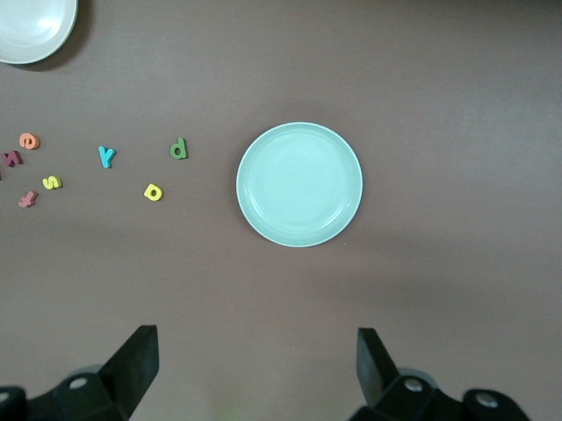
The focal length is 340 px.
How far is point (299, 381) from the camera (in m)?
0.638
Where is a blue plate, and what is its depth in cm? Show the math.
Pixel: (299, 181)
Edges: (236, 184), (362, 184)
Apparent span = 362 - 236 = 126 px
Real span ≈ 19.8 cm
Distance from the camera = focal length · real span / apparent span = 340 · 19.8 / 126 = 53.4 cm
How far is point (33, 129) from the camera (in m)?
0.548
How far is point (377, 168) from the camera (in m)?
0.554
